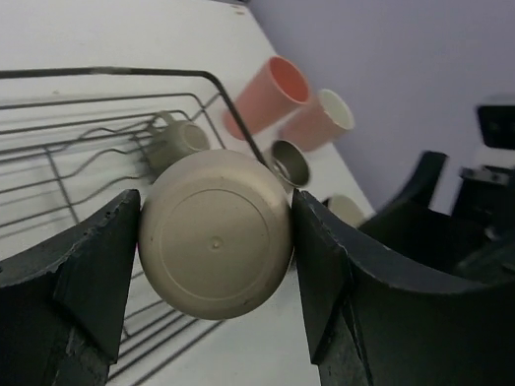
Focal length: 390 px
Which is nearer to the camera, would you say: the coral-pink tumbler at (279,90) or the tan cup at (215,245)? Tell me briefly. It looks like the tan cup is nearer.
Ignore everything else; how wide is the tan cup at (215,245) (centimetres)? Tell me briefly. roughly 5.2cm
